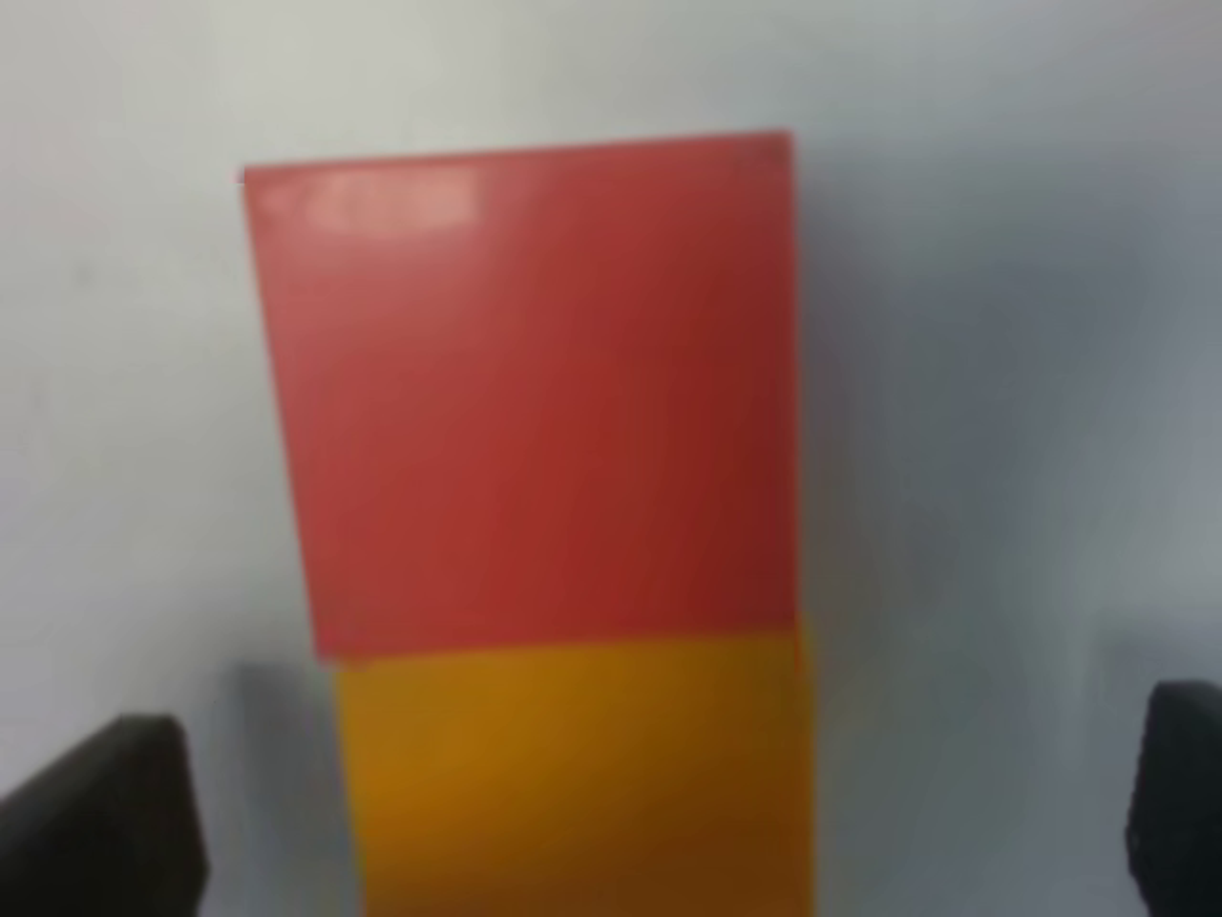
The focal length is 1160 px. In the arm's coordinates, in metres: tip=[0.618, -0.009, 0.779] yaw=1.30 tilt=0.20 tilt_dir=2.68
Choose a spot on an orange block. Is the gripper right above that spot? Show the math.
Orange block: pixel (573, 784)
Where the gripper would land: (639, 749)
Offset right in the image ≈ -0.007 m
Offset up in the image ≈ 0.001 m
Image right, in the arm's axes = (cos(yaw), sin(yaw)) = (cos(1.30), sin(1.30)) = (0.267, 0.964)
Image up, in the arm's axes = (-sin(yaw), cos(yaw)) = (-0.964, 0.267)
Move = offset right × image right + offset up × image up = -0.007 × (0.267, 0.964) + 0.001 × (-0.964, 0.267) = (-0.003, -0.006) m
New position = tip + move = (0.618, -0.009) + (-0.003, -0.006) = (0.615, -0.015) m
Distance to move = √((-0.003)² + (-0.006)²) = 0.007 m
Lined up (within 0.02 m)? 0.007 < 0.02, so yes
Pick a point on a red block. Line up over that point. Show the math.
Red block: pixel (535, 402)
Where the gripper would land: (639, 749)
Offset right in the image ≈ -0.010 m
Offset up in the image ≈ 0.038 m
Image right, in the arm's axes = (cos(yaw), sin(yaw)) = (cos(1.30), sin(1.30)) = (0.267, 0.964)
Image up, in the arm's axes = (-sin(yaw), cos(yaw)) = (-0.964, 0.267)
Move = offset right × image right + offset up × image up = -0.010 × (0.267, 0.964) + 0.038 × (-0.964, 0.267) = (-0.039, 0.001) m
New position = tip + move = (0.618, -0.009) + (-0.039, 0.001) = (0.579, -0.008) m
Distance to move = √((-0.039)² + 0.001²) = 0.039 m
Already lined up (within 0.02 m)? 0.039 ≥ 0.02, so no
